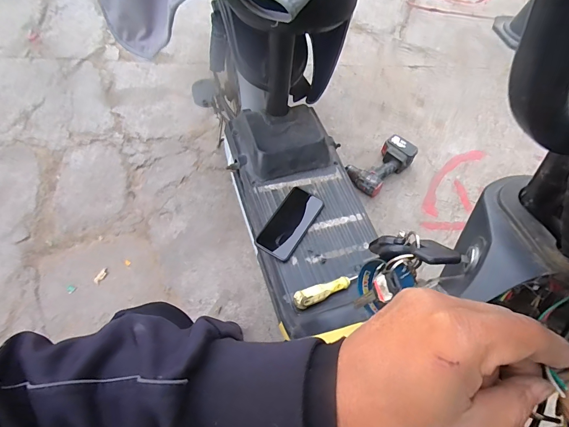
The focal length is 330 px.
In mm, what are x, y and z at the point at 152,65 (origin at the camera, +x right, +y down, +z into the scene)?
(-542, -608, 1393)

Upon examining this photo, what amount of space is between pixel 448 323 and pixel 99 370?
20.4 centimetres

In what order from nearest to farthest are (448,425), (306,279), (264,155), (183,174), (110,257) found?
(448,425) → (306,279) → (264,155) → (110,257) → (183,174)

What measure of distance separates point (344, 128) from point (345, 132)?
0.02 metres

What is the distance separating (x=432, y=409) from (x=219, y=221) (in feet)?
3.10

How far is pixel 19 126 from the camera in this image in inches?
45.33

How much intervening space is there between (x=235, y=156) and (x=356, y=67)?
3.150 ft

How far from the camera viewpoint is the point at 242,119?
77.3 centimetres

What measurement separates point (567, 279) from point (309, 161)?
591 millimetres

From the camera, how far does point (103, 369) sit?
0.21m

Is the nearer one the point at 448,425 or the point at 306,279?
the point at 448,425

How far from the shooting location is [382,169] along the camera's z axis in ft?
3.73

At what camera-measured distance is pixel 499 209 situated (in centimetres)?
22.4

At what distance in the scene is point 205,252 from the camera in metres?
1.00

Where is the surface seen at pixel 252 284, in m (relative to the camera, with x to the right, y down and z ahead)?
(-0.092, 0.207, 0.953)

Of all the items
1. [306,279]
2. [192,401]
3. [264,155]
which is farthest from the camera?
[264,155]

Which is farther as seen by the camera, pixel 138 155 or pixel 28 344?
pixel 138 155

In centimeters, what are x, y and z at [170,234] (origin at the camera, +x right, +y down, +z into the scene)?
(-34.5, 6.6, 101.0)

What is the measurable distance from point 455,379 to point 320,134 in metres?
0.66

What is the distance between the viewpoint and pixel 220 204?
3.507 ft

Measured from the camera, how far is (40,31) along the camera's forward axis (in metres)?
1.41

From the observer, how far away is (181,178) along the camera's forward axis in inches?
43.62

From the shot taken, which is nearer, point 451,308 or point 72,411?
point 451,308
